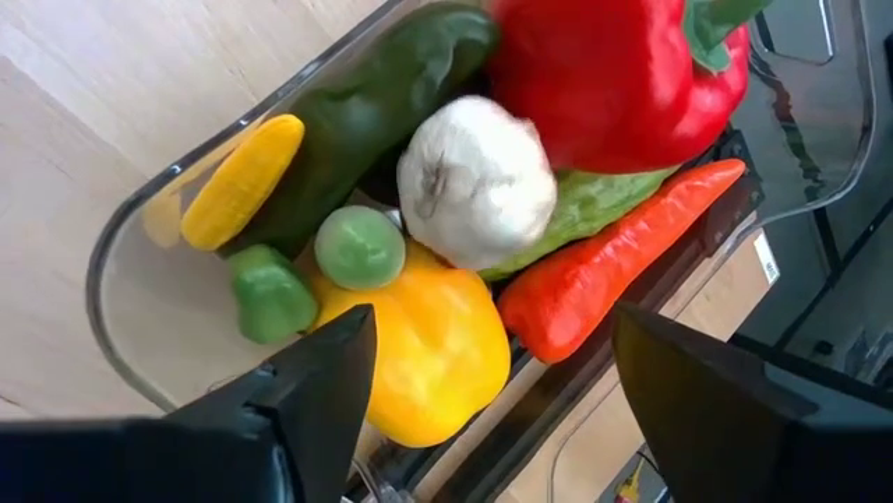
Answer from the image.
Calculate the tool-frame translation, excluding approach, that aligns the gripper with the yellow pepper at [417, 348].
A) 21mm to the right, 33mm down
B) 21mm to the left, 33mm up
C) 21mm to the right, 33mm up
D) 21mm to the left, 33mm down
D
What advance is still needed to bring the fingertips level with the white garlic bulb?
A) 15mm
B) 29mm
B
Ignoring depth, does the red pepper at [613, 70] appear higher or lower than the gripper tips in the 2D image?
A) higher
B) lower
A
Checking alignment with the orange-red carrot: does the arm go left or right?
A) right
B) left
A
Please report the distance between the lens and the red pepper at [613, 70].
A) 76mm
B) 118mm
B
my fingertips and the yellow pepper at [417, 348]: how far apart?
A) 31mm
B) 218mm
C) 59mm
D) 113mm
C
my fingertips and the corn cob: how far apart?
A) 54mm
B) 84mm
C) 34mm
B
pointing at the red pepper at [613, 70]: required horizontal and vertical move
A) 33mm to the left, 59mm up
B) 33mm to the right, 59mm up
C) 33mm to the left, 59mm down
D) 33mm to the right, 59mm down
B
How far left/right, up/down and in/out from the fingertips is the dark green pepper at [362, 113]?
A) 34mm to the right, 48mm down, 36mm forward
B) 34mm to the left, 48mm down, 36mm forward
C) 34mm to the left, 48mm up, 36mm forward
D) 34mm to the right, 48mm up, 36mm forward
C
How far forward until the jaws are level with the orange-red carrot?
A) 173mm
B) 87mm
B
